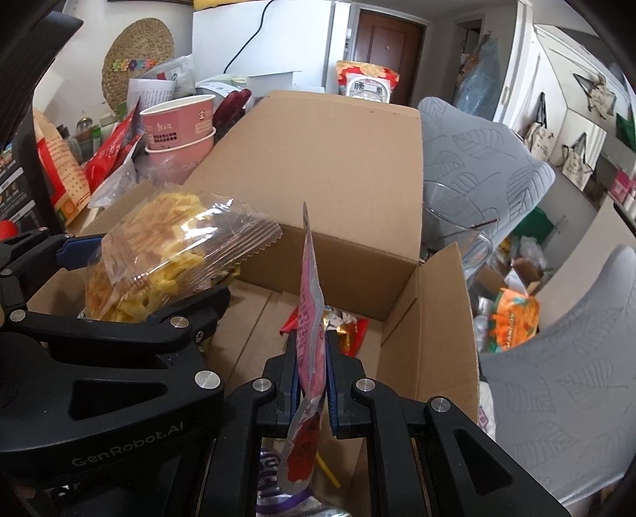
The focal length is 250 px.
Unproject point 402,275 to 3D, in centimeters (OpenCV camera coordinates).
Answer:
(7.1, 0.3, 18.6)

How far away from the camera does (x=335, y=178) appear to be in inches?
8.24

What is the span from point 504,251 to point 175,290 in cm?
195.8

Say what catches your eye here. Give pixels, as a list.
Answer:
- thin pink pouch (310, 318)

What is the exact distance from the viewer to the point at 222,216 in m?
0.102

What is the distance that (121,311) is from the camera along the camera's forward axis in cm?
7.2

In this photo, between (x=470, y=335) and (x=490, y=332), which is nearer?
(x=470, y=335)

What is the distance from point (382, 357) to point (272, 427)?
15.9cm

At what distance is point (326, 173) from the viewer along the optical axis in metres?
0.212

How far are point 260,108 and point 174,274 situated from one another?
11.33 inches

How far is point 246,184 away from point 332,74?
65.7 cm

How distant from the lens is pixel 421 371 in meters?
0.117

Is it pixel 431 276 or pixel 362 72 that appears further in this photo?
pixel 362 72

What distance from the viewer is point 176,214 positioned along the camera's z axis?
0.099 m

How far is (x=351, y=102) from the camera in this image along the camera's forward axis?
0.899 ft

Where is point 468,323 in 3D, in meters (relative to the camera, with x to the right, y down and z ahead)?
(0.075, 0.025, 0.100)

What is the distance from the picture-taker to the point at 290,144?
23.1 cm

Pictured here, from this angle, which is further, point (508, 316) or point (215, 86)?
point (508, 316)
